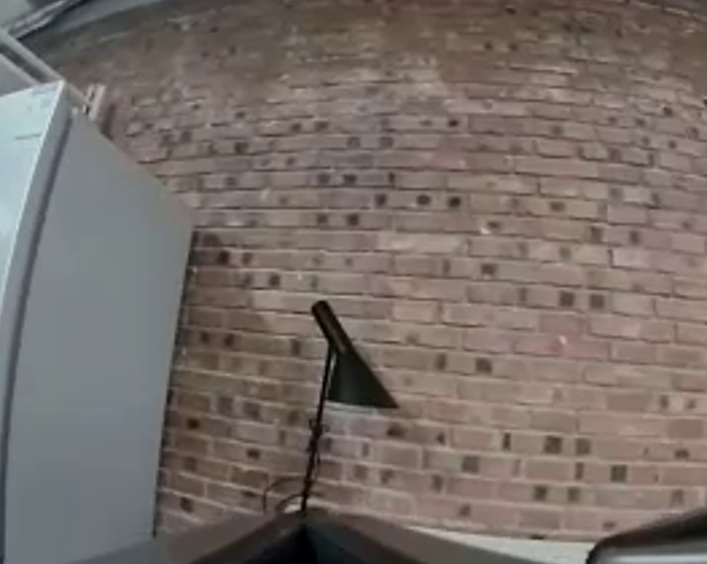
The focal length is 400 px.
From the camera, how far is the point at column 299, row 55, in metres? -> approximately 1.263 metres
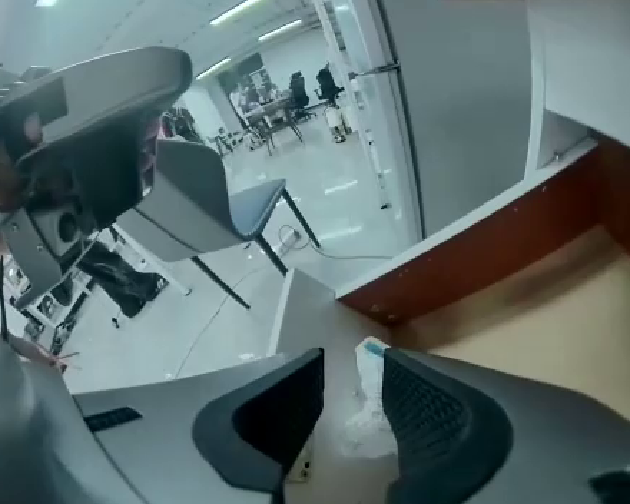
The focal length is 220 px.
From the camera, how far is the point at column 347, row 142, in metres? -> approximately 2.272 metres
